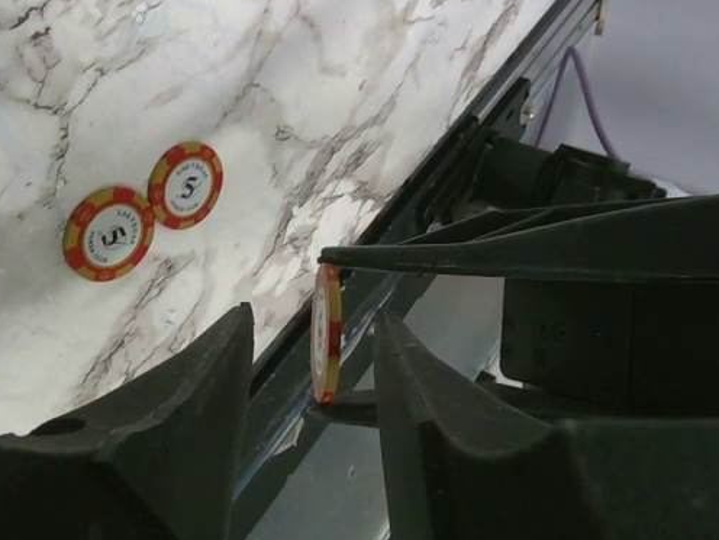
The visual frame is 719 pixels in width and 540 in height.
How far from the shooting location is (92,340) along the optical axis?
239 millimetres

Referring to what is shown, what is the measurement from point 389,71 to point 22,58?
225 mm

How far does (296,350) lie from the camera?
39.6 centimetres

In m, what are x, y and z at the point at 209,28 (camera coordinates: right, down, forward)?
(-0.061, -0.097, 0.223)

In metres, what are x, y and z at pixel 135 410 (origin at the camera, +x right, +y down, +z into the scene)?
(-0.032, 0.020, 0.081)

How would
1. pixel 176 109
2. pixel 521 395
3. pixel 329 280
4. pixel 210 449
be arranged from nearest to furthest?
pixel 210 449
pixel 329 280
pixel 521 395
pixel 176 109

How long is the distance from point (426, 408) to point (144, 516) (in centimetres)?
4.0

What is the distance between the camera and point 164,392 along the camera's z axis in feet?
0.289

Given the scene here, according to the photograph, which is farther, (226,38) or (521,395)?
(226,38)

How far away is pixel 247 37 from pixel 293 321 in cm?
19.0

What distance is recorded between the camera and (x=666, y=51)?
0.658 m

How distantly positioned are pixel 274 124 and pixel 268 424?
0.223 meters

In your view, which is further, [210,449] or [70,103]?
[70,103]

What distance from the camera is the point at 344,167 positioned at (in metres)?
0.350

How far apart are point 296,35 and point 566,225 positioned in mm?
175

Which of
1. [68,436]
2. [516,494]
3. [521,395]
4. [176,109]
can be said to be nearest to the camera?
[516,494]

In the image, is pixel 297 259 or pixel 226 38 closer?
pixel 226 38

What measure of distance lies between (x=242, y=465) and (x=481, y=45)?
0.365 metres

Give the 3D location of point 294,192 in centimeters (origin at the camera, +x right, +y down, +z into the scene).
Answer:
(-3.7, -4.4, 31.8)

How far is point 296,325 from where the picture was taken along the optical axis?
0.381 m

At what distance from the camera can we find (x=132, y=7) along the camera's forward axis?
0.192 meters

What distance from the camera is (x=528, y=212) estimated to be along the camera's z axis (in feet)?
0.663

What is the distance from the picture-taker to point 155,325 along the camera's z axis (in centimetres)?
26.8
